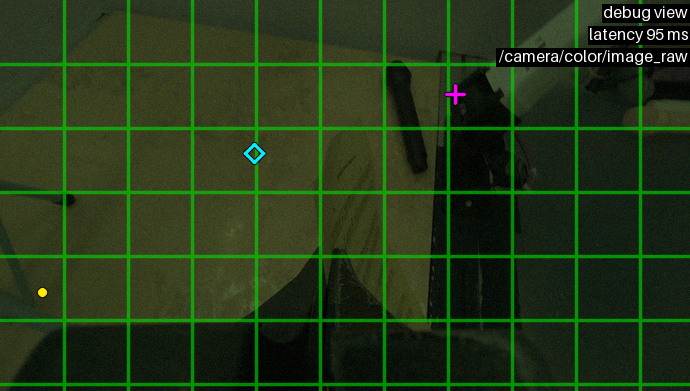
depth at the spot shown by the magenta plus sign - 0.469 metres
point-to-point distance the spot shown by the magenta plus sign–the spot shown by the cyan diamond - 0.311 metres
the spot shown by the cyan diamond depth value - 0.549 metres
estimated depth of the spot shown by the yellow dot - 0.410 metres
